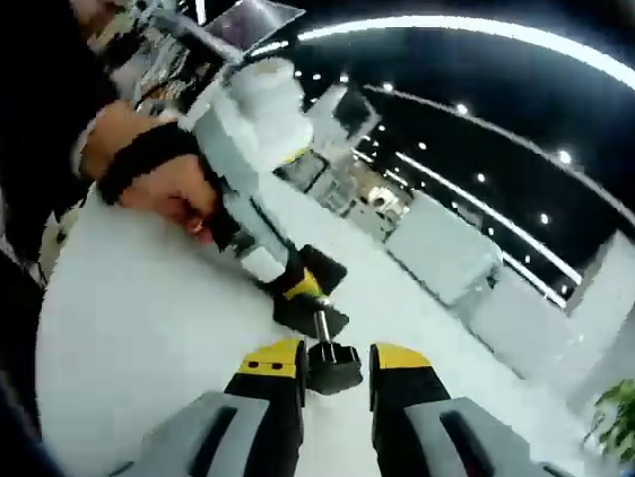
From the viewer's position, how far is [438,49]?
1985 millimetres

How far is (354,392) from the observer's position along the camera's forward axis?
150mm

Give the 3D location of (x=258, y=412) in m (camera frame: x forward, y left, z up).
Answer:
(0.055, 0.019, -0.051)

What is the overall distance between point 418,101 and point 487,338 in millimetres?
3856

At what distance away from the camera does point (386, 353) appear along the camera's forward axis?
91 millimetres

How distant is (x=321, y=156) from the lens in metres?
1.976

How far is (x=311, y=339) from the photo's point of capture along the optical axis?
181 millimetres

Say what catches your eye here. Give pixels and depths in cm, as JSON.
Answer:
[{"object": "clamp", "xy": [333, 369], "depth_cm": 11.1}]

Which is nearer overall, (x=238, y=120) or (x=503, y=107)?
(x=238, y=120)

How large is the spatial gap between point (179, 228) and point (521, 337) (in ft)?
2.802

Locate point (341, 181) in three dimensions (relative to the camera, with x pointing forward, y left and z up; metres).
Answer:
(3.473, -0.357, 0.852)

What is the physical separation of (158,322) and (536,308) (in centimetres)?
83.2

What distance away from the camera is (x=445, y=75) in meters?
2.315

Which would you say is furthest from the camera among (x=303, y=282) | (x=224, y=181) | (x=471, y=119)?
(x=471, y=119)

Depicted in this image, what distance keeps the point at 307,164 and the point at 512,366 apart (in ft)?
7.205

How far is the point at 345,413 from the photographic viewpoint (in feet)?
0.413

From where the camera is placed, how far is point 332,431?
10.7cm
